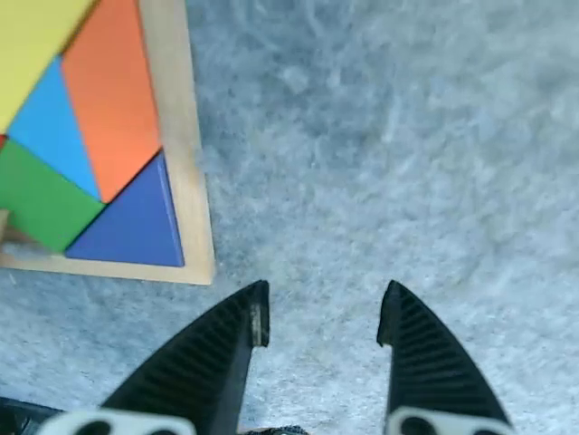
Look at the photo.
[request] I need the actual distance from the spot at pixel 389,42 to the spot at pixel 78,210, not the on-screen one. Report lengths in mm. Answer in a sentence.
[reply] The segment joining the spot at pixel 389,42 and the spot at pixel 78,210 has a length of 117mm.
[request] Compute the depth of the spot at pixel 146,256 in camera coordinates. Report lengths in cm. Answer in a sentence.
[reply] In camera coordinates, the spot at pixel 146,256 has a depth of 15.7cm.
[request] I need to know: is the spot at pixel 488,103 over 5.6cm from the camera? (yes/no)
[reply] Yes
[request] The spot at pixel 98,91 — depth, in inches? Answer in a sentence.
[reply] From the viewpoint of this photo, the spot at pixel 98,91 is 4.7in away.
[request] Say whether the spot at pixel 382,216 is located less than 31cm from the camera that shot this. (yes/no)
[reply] Yes
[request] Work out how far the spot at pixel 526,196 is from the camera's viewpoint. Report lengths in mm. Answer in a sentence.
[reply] The spot at pixel 526,196 lies at roughly 138mm from the camera.
